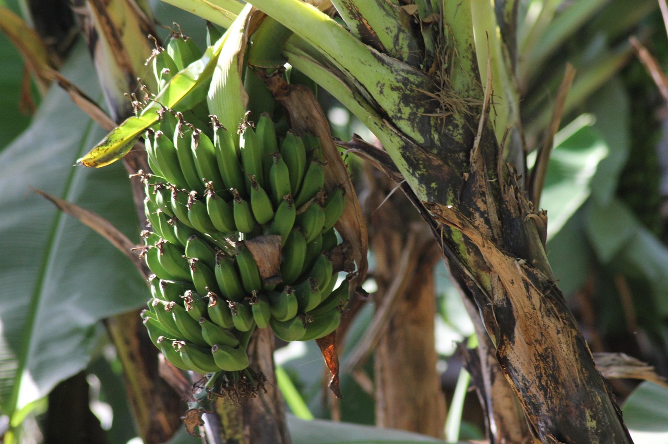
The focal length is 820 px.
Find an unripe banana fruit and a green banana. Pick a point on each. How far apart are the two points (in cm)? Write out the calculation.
Unripe banana fruit: at (224, 229), depth ≈ 143.1 cm
Green banana: at (186, 155), depth ≈ 143.4 cm
Gap across the image ≈ 14.6 cm
Depth gap = 143.4 − 143.1 = 0.3 cm
Total distance = √(gap across the image² + depth gap²) = √(14.6² + 0.3²) = 14.6 cm
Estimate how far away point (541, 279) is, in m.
1.412
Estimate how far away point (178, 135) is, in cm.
143.0
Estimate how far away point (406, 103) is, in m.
1.424
